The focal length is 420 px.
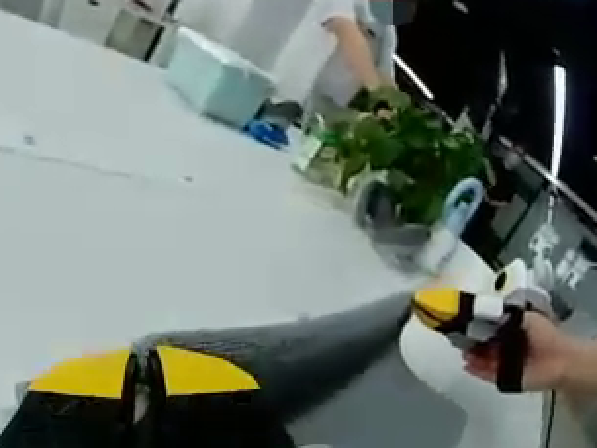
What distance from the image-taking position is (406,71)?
4893 millimetres

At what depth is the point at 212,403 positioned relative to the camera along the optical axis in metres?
0.084

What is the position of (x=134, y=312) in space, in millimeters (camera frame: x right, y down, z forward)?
(-102, 59, 248)

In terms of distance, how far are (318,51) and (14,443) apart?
5.617ft

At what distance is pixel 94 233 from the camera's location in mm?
284

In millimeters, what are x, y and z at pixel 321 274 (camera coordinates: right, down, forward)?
(30, 60, 494)

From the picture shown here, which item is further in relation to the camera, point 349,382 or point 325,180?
point 325,180

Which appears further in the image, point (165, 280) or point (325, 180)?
point (325, 180)

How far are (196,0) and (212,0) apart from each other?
243 mm

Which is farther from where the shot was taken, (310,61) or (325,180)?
(310,61)

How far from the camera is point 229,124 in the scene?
87.1 cm

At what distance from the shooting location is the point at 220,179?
1.816 feet

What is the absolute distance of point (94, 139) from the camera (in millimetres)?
408

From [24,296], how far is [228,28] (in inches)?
131.46

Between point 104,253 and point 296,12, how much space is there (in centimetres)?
350.8

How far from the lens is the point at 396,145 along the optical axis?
2.650ft

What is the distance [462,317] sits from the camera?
37.8 centimetres

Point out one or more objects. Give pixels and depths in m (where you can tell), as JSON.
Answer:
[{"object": "grey towel", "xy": [333, 360]}, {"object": "potted plant", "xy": [400, 155], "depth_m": 0.805}]
